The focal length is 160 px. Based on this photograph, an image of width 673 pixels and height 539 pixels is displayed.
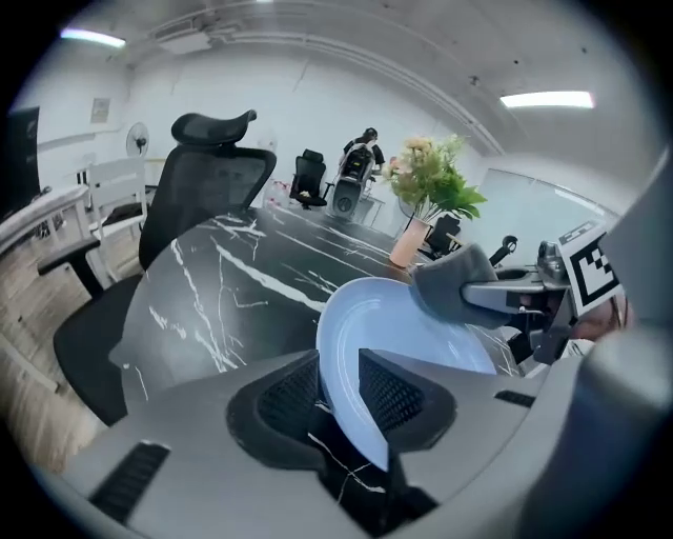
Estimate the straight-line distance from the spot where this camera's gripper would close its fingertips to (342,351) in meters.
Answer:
0.05

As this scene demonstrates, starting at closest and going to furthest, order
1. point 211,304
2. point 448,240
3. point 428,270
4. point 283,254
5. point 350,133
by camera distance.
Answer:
point 211,304, point 428,270, point 283,254, point 350,133, point 448,240

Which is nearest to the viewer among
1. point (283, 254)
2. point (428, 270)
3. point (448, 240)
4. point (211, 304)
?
point (211, 304)

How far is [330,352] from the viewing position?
14.0 centimetres

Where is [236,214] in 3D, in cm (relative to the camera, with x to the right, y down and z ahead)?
(-25.4, -14.9, 35.5)

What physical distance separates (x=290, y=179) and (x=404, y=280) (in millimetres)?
2750

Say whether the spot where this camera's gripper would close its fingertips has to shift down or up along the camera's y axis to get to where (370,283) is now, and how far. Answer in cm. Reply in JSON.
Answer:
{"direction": "up", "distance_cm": 3.7}

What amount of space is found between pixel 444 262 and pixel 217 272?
29.9cm

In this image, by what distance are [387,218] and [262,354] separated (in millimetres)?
3134

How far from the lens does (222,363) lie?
0.354 ft

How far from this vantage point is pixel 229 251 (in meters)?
0.23

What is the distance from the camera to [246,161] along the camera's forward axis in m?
0.47

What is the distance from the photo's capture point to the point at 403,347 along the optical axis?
183mm

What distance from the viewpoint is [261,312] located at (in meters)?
0.17

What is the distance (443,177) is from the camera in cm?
27.2

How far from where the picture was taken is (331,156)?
2286 mm

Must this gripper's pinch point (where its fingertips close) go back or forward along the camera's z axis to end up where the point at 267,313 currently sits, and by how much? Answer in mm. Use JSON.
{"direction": "forward", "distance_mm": 58}

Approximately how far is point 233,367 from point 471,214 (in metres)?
0.52

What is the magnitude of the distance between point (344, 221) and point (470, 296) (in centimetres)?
51.0

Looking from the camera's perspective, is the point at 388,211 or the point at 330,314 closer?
the point at 330,314

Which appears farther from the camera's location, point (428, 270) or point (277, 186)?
point (277, 186)

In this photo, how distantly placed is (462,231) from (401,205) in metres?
1.42

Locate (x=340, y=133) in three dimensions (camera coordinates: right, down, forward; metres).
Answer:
(0.078, -2.260, 2.090)

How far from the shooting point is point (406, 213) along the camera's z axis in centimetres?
277.1

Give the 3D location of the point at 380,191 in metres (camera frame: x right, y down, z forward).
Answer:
(0.802, -1.458, 2.608)

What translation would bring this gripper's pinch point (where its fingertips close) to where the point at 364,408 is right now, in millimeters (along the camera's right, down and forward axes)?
(18, 69, 5)

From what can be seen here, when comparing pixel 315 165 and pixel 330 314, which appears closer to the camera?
pixel 330 314
